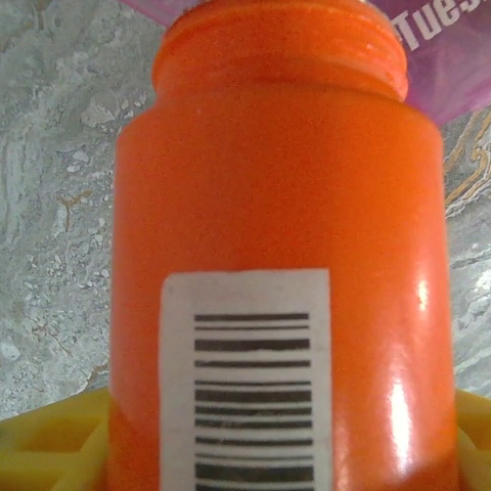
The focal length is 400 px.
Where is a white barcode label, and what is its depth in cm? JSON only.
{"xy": [247, 384], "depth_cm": 5.4}
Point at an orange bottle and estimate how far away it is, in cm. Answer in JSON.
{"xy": [279, 206], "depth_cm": 5.6}
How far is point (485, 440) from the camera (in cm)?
7.1
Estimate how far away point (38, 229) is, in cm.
14.8
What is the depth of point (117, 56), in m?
0.114
